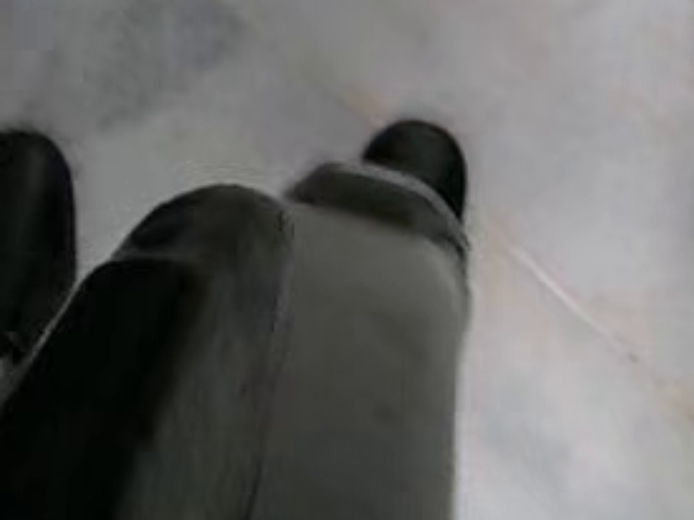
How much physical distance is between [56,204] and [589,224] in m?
0.312

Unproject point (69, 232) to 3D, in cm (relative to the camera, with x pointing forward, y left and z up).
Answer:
(61.7, 16.2, 1.8)

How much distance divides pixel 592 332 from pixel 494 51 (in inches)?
7.04

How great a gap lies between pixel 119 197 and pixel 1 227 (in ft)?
0.226

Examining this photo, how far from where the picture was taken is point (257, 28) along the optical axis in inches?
23.09

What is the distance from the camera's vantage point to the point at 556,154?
582 millimetres

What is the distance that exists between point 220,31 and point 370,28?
3.49 inches

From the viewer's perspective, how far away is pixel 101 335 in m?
0.073

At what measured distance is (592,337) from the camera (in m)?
0.604

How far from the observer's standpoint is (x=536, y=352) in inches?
24.01

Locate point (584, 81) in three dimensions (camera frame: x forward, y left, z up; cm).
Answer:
(57.0, -13.9, 10.4)

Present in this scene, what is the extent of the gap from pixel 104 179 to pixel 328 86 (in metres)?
0.146

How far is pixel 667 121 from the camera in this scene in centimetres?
57.0

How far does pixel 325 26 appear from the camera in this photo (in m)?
0.581

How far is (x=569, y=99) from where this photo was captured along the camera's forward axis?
573mm

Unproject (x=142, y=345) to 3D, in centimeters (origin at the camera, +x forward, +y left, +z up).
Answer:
(7.2, 1.4, -0.6)

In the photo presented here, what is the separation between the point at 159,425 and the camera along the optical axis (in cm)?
6.9
